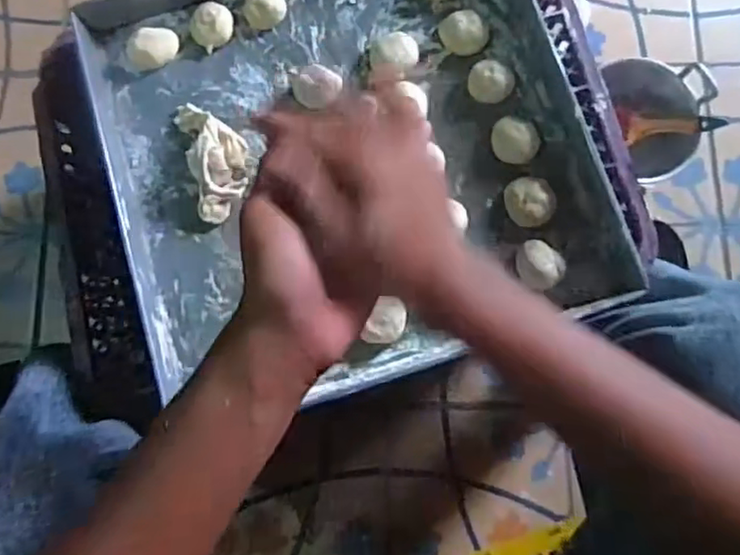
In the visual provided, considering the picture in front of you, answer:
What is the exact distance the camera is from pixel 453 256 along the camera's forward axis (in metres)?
0.348

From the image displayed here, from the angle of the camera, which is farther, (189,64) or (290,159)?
(189,64)

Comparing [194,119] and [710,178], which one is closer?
[194,119]

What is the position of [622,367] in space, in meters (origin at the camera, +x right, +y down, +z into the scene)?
(0.141, 0.048, 0.368)

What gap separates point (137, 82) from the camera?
648 millimetres

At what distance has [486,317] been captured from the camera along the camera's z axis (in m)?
0.354

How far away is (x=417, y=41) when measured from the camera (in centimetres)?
65.9

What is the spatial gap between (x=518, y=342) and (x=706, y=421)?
0.110 meters

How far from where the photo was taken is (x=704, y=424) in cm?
36.5

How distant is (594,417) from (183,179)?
0.454 meters

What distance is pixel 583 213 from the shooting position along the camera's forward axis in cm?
64.7

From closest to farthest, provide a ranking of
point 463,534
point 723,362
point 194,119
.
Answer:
1. point 723,362
2. point 194,119
3. point 463,534

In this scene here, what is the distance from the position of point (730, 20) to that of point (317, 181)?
0.936m

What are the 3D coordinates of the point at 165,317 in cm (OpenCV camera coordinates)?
(-20.2, 3.7, 62.9)

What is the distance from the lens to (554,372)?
37.1 cm

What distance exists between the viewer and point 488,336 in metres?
0.361

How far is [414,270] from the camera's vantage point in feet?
1.116

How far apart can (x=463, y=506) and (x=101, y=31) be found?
2.475 ft

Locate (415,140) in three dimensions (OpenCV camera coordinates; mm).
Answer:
(26, -80, 358)

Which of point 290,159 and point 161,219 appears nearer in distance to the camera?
point 290,159

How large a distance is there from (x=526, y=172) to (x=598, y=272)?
4.86 inches

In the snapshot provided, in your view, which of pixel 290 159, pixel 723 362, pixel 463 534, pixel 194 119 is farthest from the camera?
pixel 463 534

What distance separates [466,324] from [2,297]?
2.713 feet
